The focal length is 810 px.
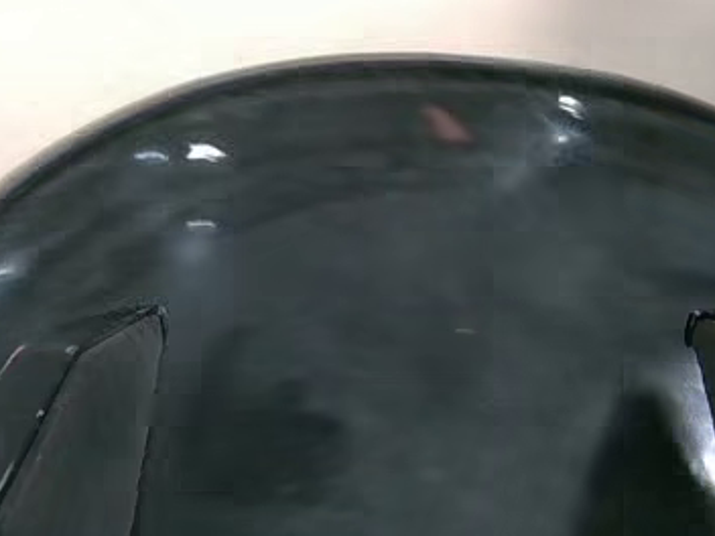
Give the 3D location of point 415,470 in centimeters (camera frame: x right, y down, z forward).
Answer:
(0.7, 2.6, 10.5)

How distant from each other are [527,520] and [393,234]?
47 millimetres

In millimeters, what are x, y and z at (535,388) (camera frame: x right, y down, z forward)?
(25, 17, 113)

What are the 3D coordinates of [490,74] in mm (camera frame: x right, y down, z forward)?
(23, -34, 143)

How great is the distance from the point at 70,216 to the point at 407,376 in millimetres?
55

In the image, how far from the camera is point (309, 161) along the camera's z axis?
0.131 meters

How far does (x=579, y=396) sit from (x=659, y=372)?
1.3 cm

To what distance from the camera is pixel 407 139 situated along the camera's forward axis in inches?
5.34

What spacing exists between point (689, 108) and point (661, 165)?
0.013 m

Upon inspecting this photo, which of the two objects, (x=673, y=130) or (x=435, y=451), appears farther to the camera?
(x=673, y=130)

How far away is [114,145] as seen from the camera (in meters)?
0.127

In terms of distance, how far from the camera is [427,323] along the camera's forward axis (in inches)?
4.62

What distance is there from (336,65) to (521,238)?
0.045m

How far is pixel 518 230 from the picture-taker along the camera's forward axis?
0.128 meters

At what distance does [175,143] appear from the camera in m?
0.129

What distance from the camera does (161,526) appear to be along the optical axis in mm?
96

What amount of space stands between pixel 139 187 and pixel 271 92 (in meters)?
0.029

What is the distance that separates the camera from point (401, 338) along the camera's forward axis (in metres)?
0.116

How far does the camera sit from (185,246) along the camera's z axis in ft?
0.393

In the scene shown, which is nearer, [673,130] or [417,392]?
[417,392]

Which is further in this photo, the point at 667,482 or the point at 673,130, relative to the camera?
the point at 673,130
